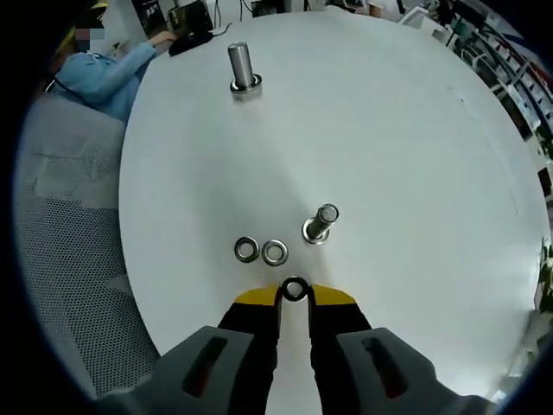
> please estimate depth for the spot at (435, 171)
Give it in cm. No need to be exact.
15 centimetres.
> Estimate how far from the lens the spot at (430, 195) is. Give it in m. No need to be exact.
Estimated at 0.14 metres.
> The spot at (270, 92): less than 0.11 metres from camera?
nope
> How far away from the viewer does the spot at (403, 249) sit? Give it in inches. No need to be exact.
Estimated at 5 inches.
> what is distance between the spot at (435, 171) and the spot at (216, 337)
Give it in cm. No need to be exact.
Roughly 23 centimetres.
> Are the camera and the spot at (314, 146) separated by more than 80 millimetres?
yep
